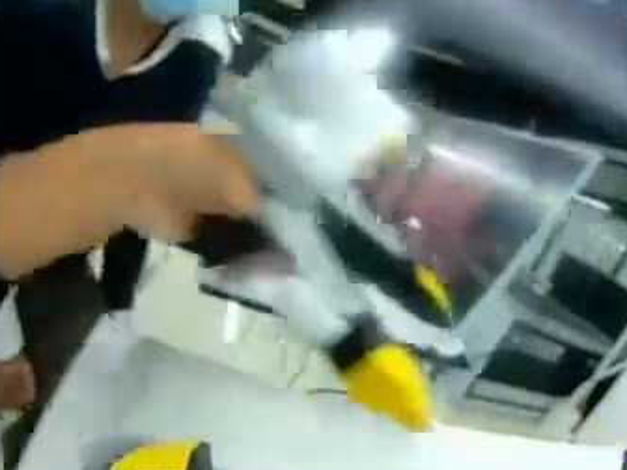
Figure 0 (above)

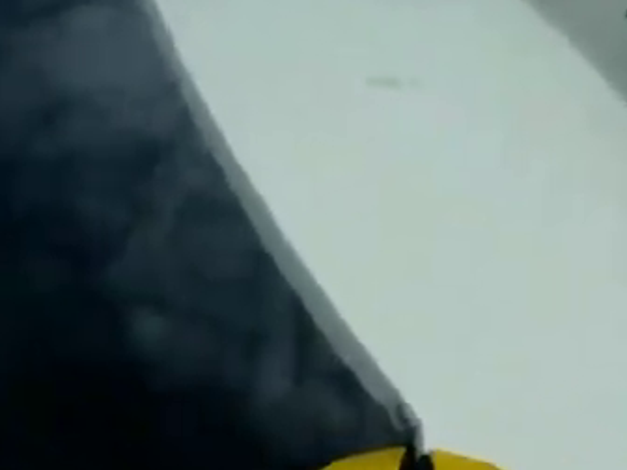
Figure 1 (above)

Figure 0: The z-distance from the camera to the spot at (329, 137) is 17.8 cm.
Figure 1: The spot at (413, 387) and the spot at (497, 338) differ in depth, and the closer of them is the spot at (413, 387).
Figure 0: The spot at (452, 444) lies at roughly 43.1 cm from the camera.
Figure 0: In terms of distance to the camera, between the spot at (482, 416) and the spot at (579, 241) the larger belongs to the spot at (579, 241).
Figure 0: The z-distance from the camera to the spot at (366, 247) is 24.6 cm.
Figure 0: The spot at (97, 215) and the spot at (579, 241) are 428.3 cm apart.
